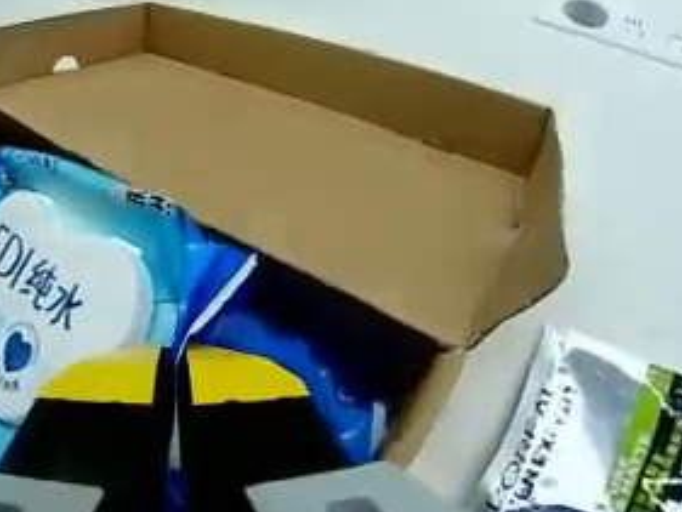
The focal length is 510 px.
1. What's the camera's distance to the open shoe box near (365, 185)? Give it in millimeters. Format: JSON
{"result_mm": 231}
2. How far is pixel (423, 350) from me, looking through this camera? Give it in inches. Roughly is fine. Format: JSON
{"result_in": 6}
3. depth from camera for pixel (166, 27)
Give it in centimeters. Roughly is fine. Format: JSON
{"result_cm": 33}
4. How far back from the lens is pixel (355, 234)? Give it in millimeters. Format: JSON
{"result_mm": 194}
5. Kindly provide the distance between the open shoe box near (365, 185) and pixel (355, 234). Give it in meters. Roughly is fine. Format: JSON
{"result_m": 0.04}
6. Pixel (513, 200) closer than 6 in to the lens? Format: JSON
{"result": false}
